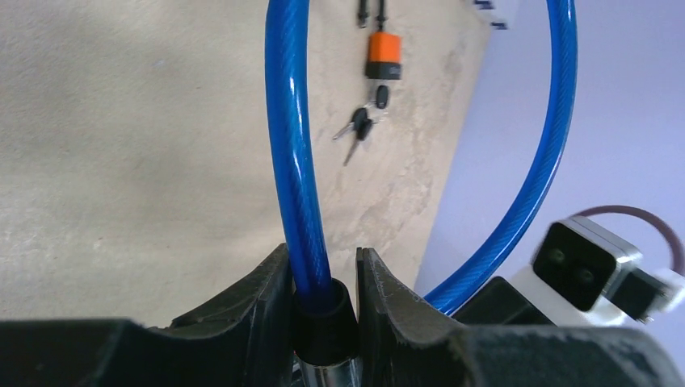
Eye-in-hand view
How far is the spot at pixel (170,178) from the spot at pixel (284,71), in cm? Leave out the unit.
14.2
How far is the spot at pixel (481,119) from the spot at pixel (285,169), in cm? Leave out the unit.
68.5
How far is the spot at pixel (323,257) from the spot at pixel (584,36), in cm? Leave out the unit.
74.3
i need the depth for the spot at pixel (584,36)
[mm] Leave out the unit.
623
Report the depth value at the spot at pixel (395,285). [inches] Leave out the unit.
3.8
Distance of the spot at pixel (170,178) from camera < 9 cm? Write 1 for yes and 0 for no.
0
